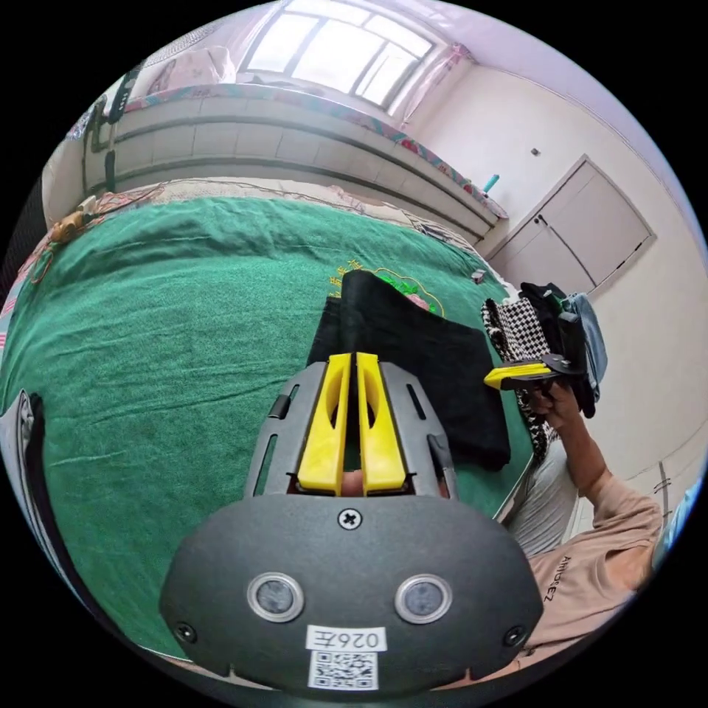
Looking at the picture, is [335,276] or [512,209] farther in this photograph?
[512,209]

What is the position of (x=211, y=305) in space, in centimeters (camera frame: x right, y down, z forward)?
(-19.0, -6.9, 22.6)

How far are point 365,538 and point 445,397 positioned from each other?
284 mm

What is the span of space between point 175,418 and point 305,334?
0.610 feet

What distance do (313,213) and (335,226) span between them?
0.063 meters

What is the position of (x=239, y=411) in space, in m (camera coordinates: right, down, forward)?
(-0.122, 0.054, 0.190)

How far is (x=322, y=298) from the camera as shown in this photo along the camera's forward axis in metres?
0.318

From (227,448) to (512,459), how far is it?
1.671 ft

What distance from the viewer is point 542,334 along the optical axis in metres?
0.553

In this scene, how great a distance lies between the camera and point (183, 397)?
168 mm

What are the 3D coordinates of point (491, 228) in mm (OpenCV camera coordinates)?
(1596, -1546, 1880)

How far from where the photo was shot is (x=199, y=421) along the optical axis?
0.167 meters

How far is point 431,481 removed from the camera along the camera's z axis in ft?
0.199

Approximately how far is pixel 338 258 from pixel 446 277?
14.59 inches

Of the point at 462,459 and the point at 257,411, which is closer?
the point at 257,411

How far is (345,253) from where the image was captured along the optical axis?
15.86 inches

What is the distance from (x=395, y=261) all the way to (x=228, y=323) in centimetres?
41.2

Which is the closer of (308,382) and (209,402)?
(308,382)

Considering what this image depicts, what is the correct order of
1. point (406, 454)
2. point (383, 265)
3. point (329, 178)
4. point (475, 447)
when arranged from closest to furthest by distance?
point (406, 454) < point (475, 447) < point (383, 265) < point (329, 178)

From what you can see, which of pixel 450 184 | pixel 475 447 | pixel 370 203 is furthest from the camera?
pixel 450 184

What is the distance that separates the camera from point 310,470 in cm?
6.4

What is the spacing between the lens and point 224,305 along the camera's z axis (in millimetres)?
234

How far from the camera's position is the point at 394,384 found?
0.099 metres
